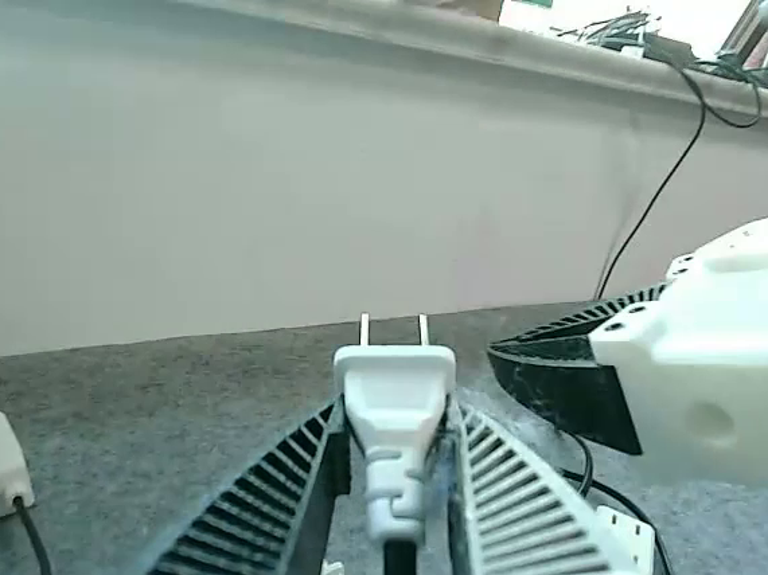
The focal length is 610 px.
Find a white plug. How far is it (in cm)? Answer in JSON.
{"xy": [394, 386], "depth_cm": 12.8}
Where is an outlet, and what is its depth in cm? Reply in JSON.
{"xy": [636, 536], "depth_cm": 30.1}
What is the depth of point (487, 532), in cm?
8.8
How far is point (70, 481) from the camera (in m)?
0.31
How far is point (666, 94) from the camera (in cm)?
56.6
